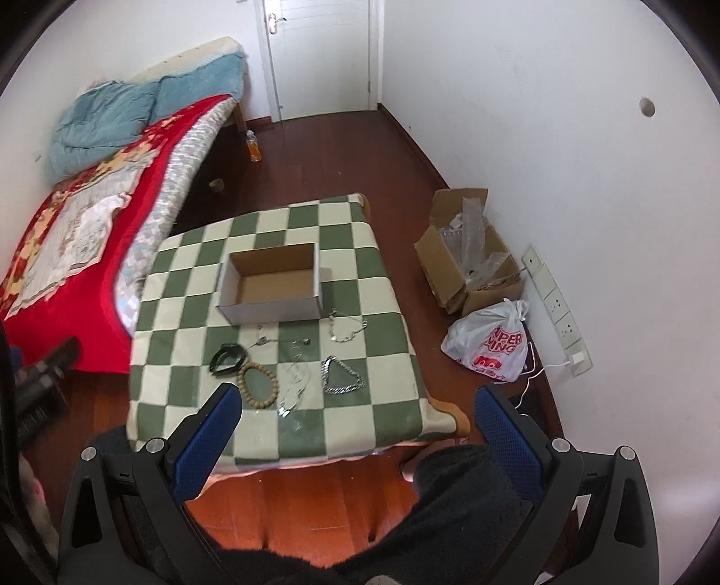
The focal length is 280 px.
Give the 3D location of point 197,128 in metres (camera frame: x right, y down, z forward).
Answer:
(-0.824, -0.918, 1.035)

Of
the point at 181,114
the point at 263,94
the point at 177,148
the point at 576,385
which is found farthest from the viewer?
the point at 263,94

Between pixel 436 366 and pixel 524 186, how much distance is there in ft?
2.27

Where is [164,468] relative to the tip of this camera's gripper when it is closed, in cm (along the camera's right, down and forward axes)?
(-5.7, 1.0, -7.4)

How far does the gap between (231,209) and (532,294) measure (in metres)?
1.49

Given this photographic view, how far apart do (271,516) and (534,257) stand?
1198 millimetres

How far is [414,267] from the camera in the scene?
3.732 feet

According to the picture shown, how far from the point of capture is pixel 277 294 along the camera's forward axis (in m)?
0.53

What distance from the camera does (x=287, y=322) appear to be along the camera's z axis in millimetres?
501

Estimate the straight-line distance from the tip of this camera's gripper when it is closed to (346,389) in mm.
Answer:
325

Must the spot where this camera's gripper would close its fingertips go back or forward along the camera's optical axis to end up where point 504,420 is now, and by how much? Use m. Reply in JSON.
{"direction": "back", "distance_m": 0.049}

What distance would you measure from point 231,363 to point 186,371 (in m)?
0.10

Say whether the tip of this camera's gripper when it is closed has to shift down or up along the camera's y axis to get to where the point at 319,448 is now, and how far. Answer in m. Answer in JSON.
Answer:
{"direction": "down", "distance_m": 0.184}

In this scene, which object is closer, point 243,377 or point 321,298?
point 243,377

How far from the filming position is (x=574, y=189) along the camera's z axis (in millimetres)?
537

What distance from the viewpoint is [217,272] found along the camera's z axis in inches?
22.25

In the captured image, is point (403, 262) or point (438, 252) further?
point (403, 262)

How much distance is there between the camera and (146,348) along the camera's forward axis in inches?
18.38

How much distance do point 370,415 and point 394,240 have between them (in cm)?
93.5

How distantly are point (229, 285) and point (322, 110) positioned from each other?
2.29 meters

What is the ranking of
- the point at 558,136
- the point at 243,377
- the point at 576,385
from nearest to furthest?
the point at 243,377, the point at 558,136, the point at 576,385

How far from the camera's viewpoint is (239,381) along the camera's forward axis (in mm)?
438

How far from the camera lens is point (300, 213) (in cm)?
65.6

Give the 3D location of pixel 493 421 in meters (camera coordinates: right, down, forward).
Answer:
(0.051, 0.043, 0.088)

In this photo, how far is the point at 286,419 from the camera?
412 millimetres

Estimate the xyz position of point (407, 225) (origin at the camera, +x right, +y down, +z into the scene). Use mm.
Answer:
(236, -385, 1271)

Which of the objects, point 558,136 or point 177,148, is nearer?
point 558,136
